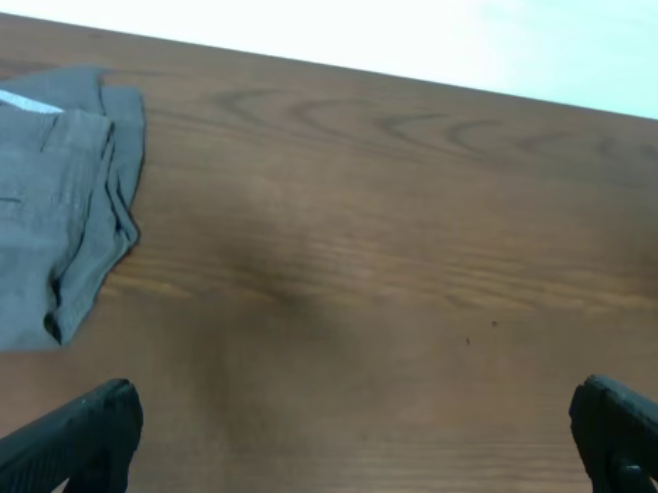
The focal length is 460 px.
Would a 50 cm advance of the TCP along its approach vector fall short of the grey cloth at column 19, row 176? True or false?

False.

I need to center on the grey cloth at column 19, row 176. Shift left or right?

That's left.

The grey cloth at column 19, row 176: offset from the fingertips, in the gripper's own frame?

It's 29.4 cm left, 5.3 cm down and 30.8 cm forward.

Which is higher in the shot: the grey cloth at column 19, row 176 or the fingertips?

In the shot, the grey cloth at column 19, row 176 appears higher than the fingertips.

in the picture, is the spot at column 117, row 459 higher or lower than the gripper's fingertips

In the picture, the spot at column 117, row 459 appears lower than the gripper's fingertips.

